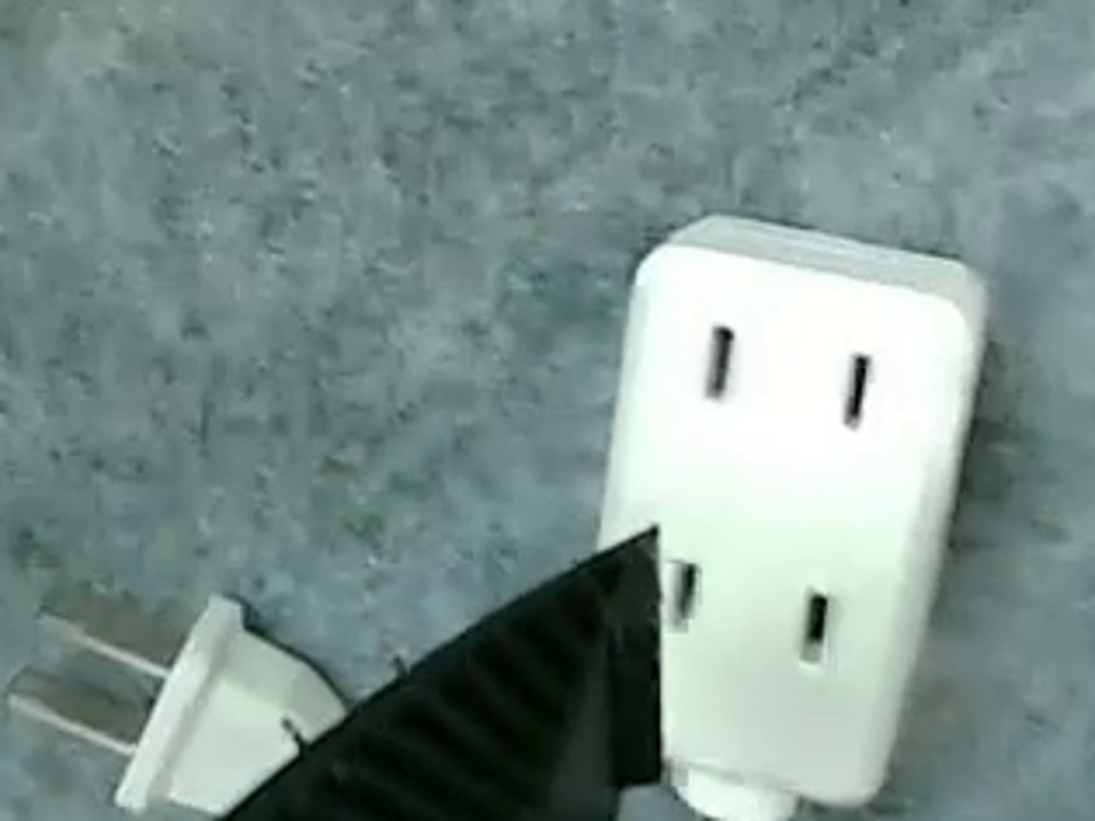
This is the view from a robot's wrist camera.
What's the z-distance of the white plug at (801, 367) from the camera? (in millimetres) The white plug at (801, 367) sits about 129 millimetres away.
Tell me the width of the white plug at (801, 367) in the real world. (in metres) 0.029 metres wide.
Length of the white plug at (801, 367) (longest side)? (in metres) That's around 0.056 metres.
